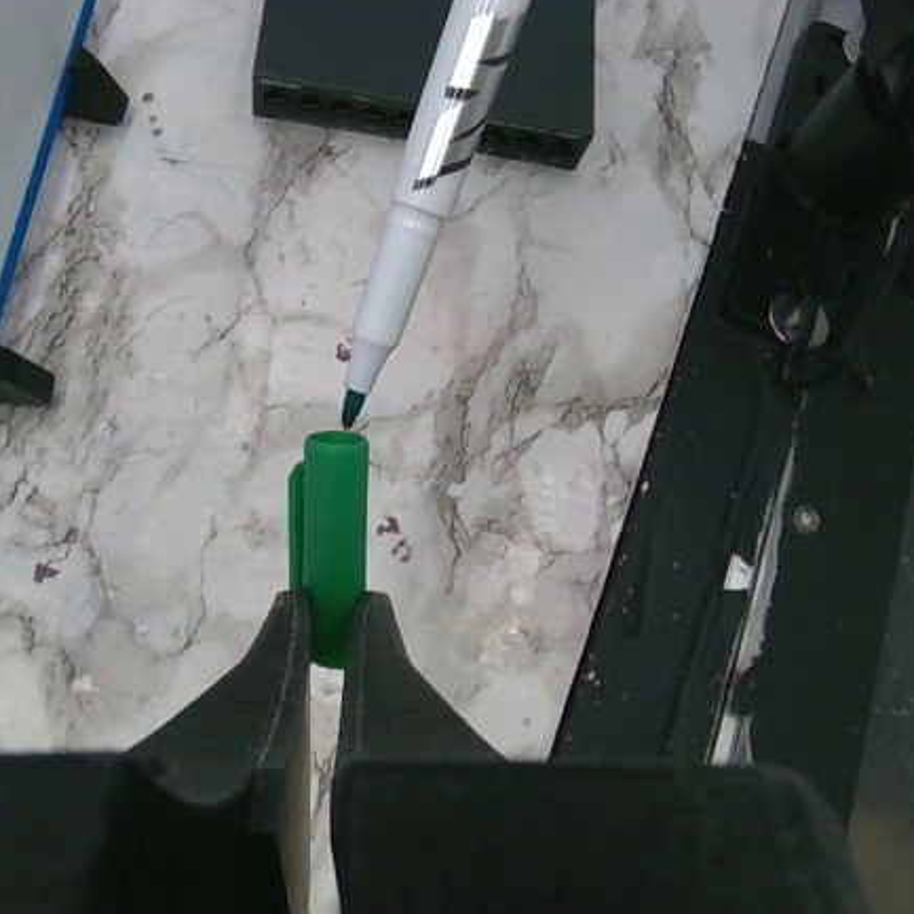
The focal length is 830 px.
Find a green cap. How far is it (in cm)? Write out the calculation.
Position in the image: (330, 486)
Edges: (290, 548), (366, 550)
Apparent size = √((366 − 290)² + (550 − 548)²) = 76 px
Physical size ≈ 1.4 cm
Distance from the camera = focal length × physical size ÷ apparent size = 830 × 1.4 ÷ 76 = 15.3 cm
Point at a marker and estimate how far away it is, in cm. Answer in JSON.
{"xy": [484, 22], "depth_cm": 11.4}
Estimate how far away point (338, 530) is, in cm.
14.1
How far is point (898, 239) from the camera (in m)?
0.388
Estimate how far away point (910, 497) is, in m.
0.380
